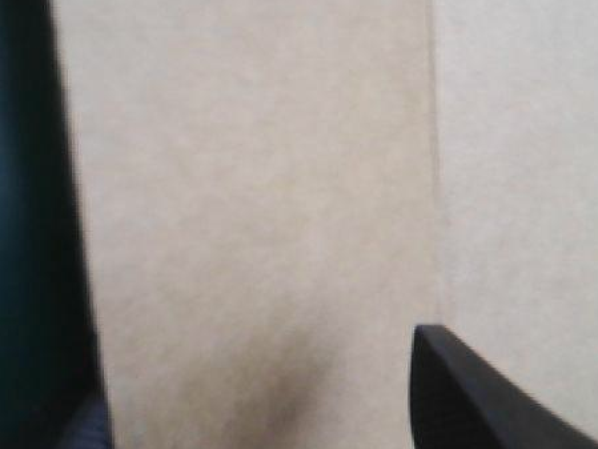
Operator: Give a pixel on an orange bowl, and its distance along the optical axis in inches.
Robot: no orange bowl in this image
